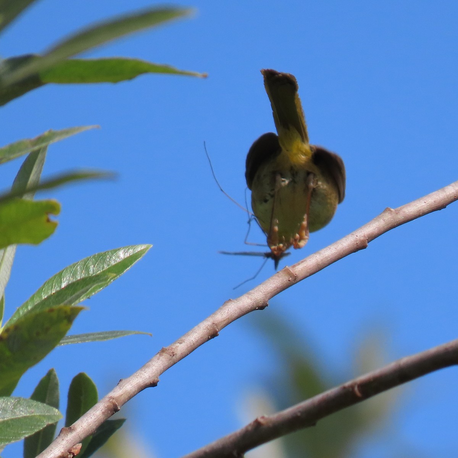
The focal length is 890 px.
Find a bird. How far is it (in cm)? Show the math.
Pixel: (290, 173)
Endpoints: (283, 73), (297, 247)
Apparent span = √((297 − 283)² + (247 − 73)²) = 175 px
Real span ≈ 9.5 cm
Distance from the camera = focal length × real span ÷ apparent span = 890 × 9.5 ÷ 175 = 48.3 cm
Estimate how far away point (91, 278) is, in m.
0.276
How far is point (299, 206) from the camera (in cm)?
48.4
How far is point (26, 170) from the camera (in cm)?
27.8
